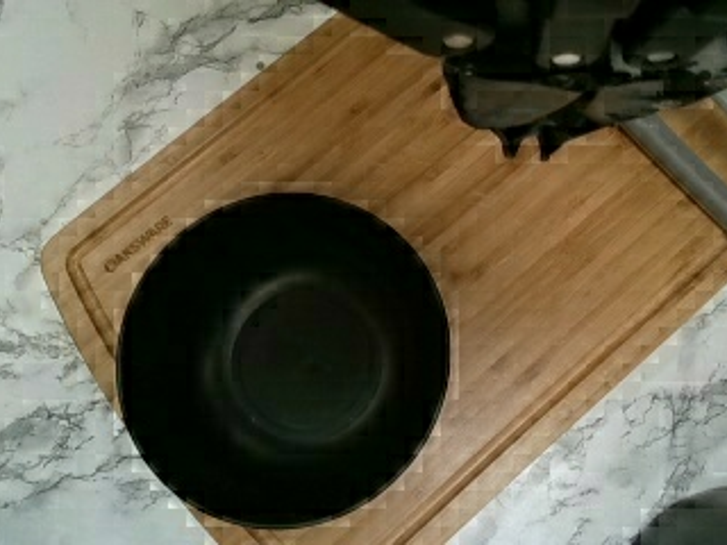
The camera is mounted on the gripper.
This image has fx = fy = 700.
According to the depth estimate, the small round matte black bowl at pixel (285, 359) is 0.42 m from the camera.
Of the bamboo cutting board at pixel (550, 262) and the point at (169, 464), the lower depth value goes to the point at (169, 464).
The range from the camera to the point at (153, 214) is 0.45 m.
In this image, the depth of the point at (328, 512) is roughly 0.34 m.
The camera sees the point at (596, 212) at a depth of 0.42 m.
